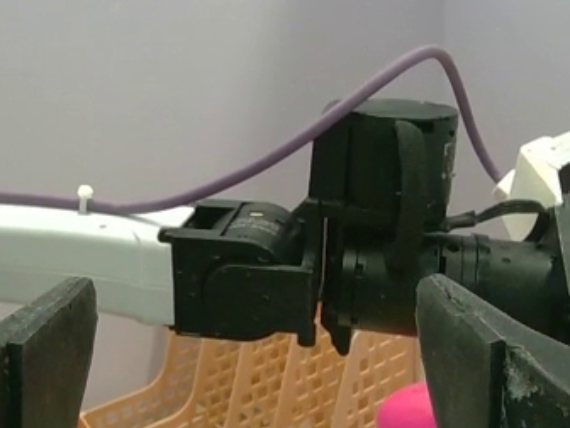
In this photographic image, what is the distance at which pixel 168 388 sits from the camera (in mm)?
870

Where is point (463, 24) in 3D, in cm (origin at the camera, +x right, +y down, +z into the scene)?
(25.3, -26.8, 95.3)

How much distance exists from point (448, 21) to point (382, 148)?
2.400 ft

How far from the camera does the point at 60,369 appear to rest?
0.12m

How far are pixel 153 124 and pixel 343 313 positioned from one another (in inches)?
20.91

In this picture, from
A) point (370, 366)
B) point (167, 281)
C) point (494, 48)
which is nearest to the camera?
point (167, 281)

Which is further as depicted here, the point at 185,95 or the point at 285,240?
the point at 185,95

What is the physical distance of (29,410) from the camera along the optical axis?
10.6 cm

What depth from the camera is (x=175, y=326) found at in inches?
13.84

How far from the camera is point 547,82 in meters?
0.85

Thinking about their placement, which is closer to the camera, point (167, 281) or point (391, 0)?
point (167, 281)

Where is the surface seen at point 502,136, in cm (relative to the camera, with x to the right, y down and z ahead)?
(30.0, -10.7, 93.1)

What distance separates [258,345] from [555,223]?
0.47 meters

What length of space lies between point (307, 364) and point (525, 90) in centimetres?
47.2

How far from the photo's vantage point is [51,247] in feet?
1.15

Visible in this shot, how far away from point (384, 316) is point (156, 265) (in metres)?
0.12

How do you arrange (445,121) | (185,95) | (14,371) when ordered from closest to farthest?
(14,371)
(445,121)
(185,95)

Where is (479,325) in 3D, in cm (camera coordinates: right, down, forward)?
(3.2, 1.8, 11.2)

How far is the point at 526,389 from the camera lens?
9.0cm

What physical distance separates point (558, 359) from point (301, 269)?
0.769 ft

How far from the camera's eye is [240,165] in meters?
0.88

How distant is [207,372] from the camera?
81.7cm

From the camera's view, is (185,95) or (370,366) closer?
(370,366)
